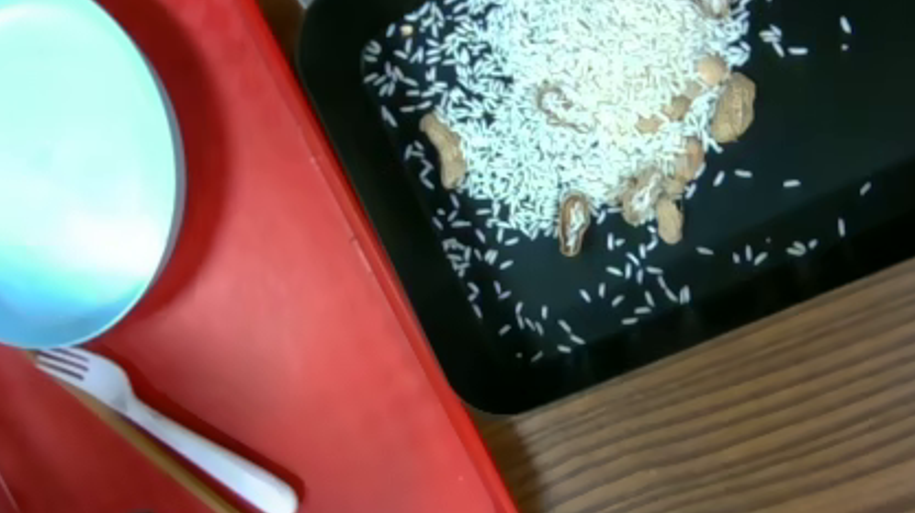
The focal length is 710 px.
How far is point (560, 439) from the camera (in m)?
0.329
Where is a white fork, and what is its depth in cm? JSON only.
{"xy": [71, 365], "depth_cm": 37.8}
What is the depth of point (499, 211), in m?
0.316
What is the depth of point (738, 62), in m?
0.284
